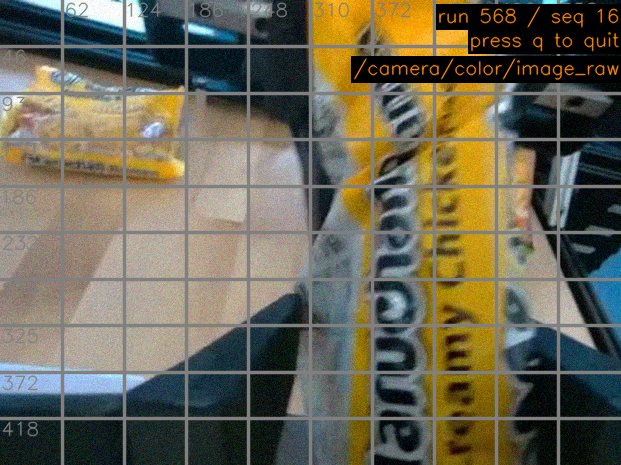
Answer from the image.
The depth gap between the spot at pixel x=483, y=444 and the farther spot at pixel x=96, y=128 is twenty-nine centimetres.
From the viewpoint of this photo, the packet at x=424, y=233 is eight centimetres away.
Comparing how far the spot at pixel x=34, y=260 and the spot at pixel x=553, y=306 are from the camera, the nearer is the spot at pixel x=34, y=260.
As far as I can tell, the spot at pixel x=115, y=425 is four centimetres from the camera.
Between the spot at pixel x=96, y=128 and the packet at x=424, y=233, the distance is thirty-five centimetres.
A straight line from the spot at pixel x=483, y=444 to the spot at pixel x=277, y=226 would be thirty-one centimetres long.
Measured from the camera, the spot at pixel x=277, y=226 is thirty-seven centimetres away.
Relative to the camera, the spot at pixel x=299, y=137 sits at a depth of eighteen centimetres.
